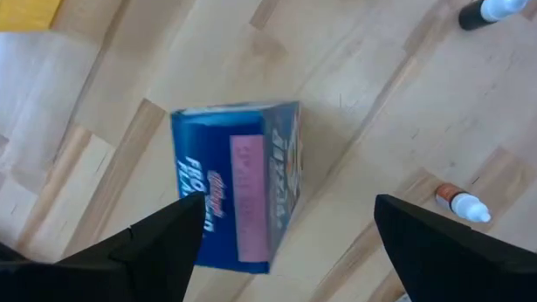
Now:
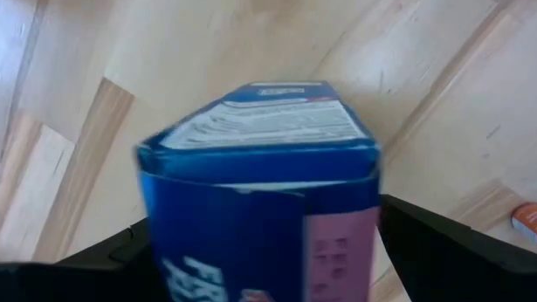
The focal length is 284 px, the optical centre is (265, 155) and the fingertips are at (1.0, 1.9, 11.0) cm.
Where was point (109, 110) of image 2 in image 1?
[146, 122]
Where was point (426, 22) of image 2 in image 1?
[366, 62]
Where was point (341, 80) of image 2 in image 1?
[313, 101]
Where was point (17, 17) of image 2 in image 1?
[84, 56]
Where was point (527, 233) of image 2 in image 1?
[444, 202]
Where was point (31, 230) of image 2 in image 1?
[70, 222]
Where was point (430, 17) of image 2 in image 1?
[368, 59]
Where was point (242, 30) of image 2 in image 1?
[245, 68]
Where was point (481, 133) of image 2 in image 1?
[408, 135]
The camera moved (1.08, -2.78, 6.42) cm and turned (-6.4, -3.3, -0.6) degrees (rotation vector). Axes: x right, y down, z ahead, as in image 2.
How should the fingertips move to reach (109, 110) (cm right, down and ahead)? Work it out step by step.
Match in image 1: (146, 122)
Lens distortion: small
Corrected for the turn = (146, 122) rotated by (6.4, 3.3, 0.6) degrees = (163, 89)
Disparity in x = 163 − 109 = 54 px
Pixels from centre = 163 − 265 = -102 px
Depth = (focal length × move right − pixels from centre × move ahead) / disparity = (284 × 1.08 − (-102) × 6.42) / 54 = (306.72 − (-654.84)) / 54 = 961.56 / 54 = 17.8 cm
Right of the camera = (x − centre x) × depth / focal length = (109 − 265) × 17.8 / 284 = -9.8 cm
Down from the camera = (y − centre y) × depth / focal length = (110 − 155) × 17.8 / 284 = -2.8 cm
Offset = (right, down, depth) − fingertips = (-9.8, -2.8, 17.8) − (1.0, 1.9, 11.0) = (-10.8, -4.7, 6.8) cm
If I closed now, would that point be between the fingertips? no
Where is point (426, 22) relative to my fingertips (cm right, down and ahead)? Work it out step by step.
Match in image 1: (366, 62)
Lens distortion: small
Corrected for the turn = (366, 62) rotated by (6.4, 3.3, 0.6) degrees = (391, 24)
Disparity in x = 391 − 426 = -35 px
Pixels from centre = 391 − 265 = 126 px
Depth = (focal length × move right − pixels from centre × move ahead) / disparity = (284 × 1.08 − 126 × 6.42) / (-35) = (306.72 − 808.92) / (-35) = -502.2 / (-35) = 14.3 cm
Right of the camera = (x − centre x) × depth / focal length = (426 − 265) × 14.3 / 284 = 8.1 cm
Down from the camera = (y − centre y) × depth / focal length = (22 − 155) × 14.3 / 284 = -6.7 cm
Offset = (right, down, depth) − fingertips = (8.1, -6.7, 14.3) − (1.0, 1.9, 11.0) = (7.1, -8.6, 3.3) cm
If I closed now, would that point be between the fingertips? no
